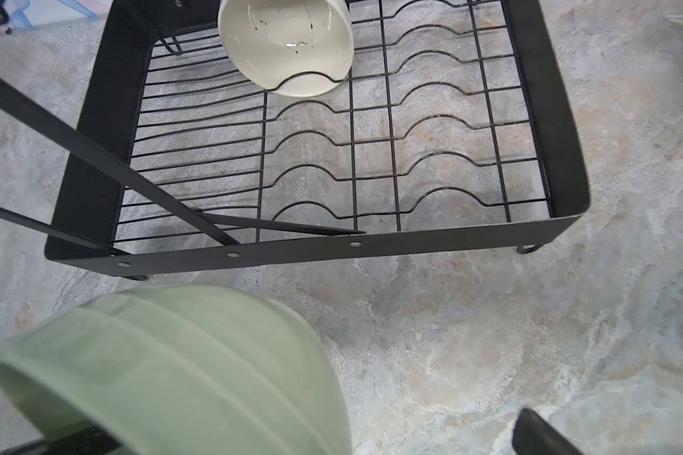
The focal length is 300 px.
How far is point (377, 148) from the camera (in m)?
0.300
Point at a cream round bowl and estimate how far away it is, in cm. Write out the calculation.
Position in the image: (289, 37)
Edges: (222, 44), (353, 44)
Span in pixels = 353 - 222 = 131 px
Actual span ≈ 11.8 cm
Distance = focal length × actual span / span in pixels = 300 × 11.8 / 131 = 27.0 cm
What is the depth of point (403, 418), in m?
0.238
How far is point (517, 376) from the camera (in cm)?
23.7
